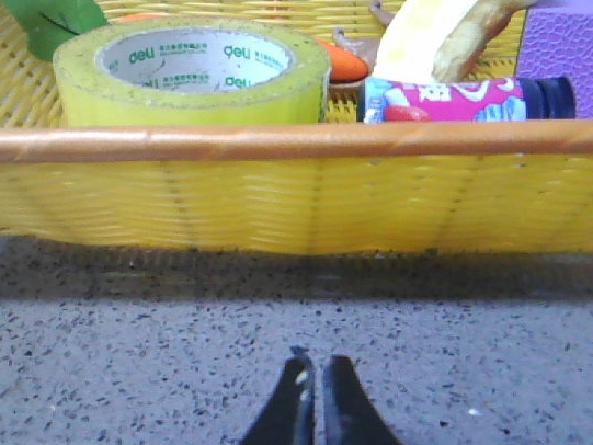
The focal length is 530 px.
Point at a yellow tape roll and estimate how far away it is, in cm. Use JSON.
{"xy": [195, 72], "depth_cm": 26.8}
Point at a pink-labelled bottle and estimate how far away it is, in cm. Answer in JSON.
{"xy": [458, 99], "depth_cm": 20.9}
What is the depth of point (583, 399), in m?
0.166
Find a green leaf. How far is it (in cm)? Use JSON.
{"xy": [53, 19], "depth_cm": 28.9}
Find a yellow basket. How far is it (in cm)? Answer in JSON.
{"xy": [309, 202], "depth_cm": 16.7}
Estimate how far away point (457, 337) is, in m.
0.184
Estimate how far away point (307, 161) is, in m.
0.147
